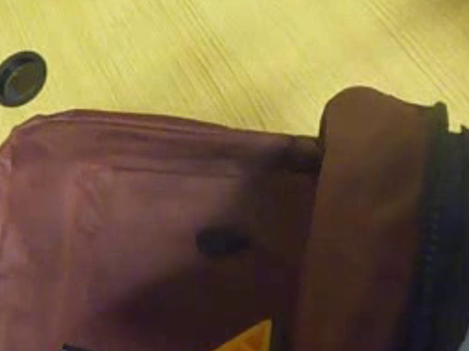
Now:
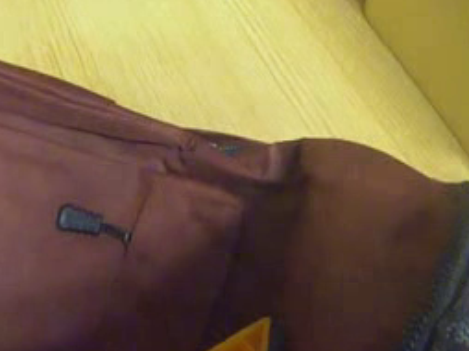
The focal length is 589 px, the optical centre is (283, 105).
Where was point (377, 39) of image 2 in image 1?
out of view
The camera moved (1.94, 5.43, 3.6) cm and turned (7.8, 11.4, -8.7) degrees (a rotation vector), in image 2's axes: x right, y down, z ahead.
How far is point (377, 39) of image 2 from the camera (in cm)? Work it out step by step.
In image 1: out of view, so can't triangulate
Depth by eye ≈ 47.0 cm
